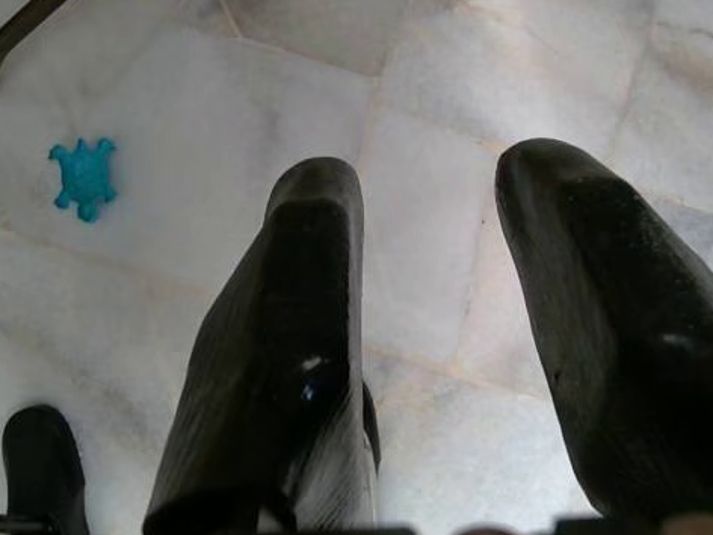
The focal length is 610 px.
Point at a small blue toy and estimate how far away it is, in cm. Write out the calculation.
Position in the image: (86, 185)
Endpoints: (80, 139), (86, 221)
Apparent span = sqrt((86 - 80)^2 + (221 - 139)^2) = 82 px
True span: about 9.0 cm
Distance from the camera = focal length * true span / apparent span = 610 * 9.0 / 82 = 67.0 cm
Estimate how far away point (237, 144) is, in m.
0.685
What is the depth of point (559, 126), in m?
0.689
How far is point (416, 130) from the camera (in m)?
0.686
